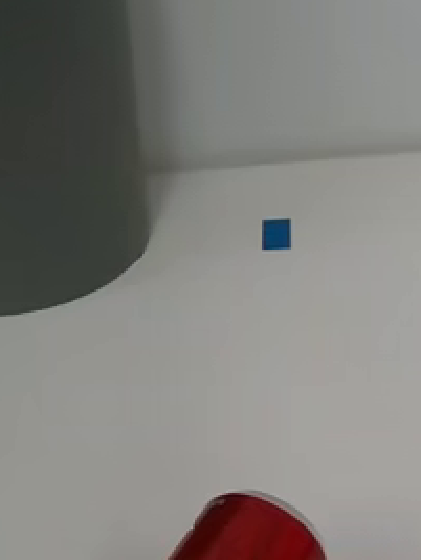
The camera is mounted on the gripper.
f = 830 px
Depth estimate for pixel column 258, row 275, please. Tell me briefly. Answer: Pixel column 258, row 275 is at a depth of 0.501 metres.
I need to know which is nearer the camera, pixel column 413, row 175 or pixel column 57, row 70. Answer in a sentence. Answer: Comparing pixel column 413, row 175 with pixel column 57, row 70, the nearer to the camera is pixel column 57, row 70.
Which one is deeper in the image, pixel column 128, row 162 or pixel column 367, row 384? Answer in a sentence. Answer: Depth comparison of pixel column 367, row 384 and pixel column 128, row 162: the farther is pixel column 128, row 162.
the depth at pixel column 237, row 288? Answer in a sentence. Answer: Along the camera's viewing axis, pixel column 237, row 288 is 0.492 metres out.
